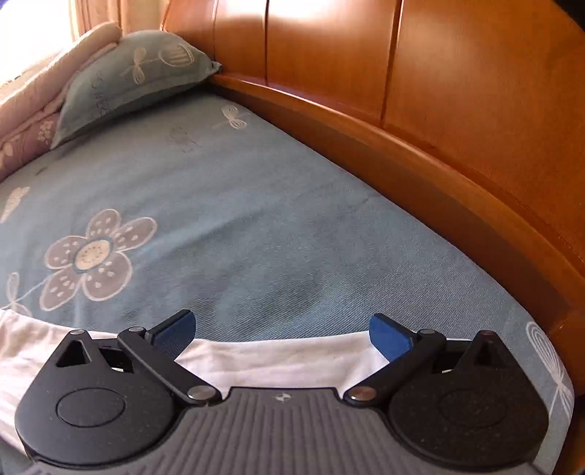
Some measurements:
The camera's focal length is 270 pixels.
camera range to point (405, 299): 19.1 centimeters
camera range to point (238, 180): 30.9 centimeters
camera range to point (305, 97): 33.4 centimeters
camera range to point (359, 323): 18.0 centimeters
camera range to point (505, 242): 17.8 centimeters
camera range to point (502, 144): 15.5 centimeters
